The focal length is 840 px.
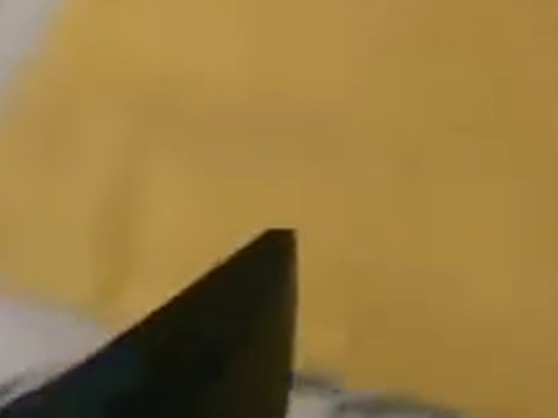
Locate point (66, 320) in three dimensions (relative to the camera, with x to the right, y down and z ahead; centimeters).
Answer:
(-5.9, 3.1, 24.8)

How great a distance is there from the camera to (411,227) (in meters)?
0.215

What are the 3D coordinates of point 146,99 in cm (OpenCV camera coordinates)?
(-3.9, -3.3, 25.1)

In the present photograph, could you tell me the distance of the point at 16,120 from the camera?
0.900 ft

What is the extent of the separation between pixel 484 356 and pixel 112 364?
0.148 m

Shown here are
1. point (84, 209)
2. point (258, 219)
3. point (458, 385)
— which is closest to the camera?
point (458, 385)

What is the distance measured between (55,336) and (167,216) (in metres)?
0.047

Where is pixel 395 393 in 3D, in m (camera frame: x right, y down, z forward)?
(0.029, 0.044, 0.209)

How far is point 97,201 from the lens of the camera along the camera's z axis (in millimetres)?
248

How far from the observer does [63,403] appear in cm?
6.5

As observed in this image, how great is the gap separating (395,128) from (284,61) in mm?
41

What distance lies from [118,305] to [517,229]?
0.109 m

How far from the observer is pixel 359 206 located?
0.718 feet

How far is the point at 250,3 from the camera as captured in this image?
252 mm

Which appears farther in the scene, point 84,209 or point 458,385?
point 84,209

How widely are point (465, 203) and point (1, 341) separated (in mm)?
139

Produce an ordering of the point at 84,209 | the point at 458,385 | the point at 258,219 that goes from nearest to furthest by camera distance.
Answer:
the point at 458,385, the point at 258,219, the point at 84,209

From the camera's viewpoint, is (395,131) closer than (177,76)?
Yes

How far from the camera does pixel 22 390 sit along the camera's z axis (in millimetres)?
246

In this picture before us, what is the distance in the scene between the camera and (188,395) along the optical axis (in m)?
0.066

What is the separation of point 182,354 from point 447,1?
18.3 cm

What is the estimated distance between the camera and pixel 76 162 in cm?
25.5
